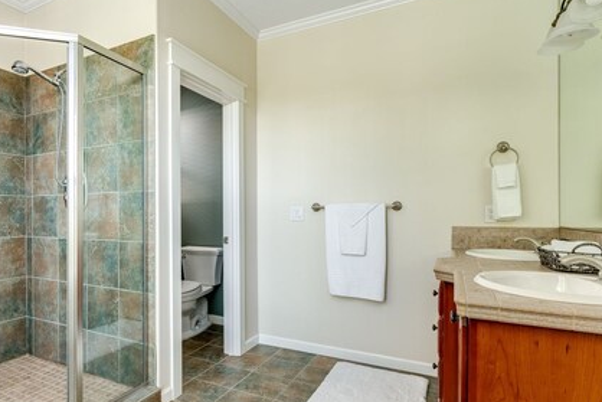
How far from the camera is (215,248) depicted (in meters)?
3.31

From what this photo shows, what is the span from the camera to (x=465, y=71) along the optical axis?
2.55 m

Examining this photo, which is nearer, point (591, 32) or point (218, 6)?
point (591, 32)

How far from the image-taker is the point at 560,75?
238 centimetres

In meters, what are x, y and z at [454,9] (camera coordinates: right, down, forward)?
(0.93, -1.21, 2.60)

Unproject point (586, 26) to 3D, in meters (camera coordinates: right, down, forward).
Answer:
(1.14, -0.71, 1.78)

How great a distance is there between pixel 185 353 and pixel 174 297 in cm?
86

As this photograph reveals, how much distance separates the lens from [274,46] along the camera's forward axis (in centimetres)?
303

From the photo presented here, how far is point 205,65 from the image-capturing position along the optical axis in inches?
91.5

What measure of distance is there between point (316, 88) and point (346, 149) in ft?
1.74

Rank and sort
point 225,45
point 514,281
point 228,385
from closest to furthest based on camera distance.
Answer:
point 514,281 → point 228,385 → point 225,45

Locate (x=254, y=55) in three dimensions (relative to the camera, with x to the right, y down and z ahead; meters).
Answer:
(-0.42, -1.19, 3.03)

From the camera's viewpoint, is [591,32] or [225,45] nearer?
[591,32]

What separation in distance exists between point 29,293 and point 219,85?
2001mm

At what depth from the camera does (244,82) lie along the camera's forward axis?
2.81 m

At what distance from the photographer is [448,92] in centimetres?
257

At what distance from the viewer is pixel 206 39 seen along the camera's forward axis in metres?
2.40

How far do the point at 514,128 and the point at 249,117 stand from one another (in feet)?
5.72

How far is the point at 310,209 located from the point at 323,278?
538 millimetres

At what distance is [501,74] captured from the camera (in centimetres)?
249

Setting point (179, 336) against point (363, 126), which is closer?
point (179, 336)

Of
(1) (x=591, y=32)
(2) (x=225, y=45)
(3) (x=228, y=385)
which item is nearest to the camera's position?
(1) (x=591, y=32)

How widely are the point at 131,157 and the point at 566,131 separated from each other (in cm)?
242
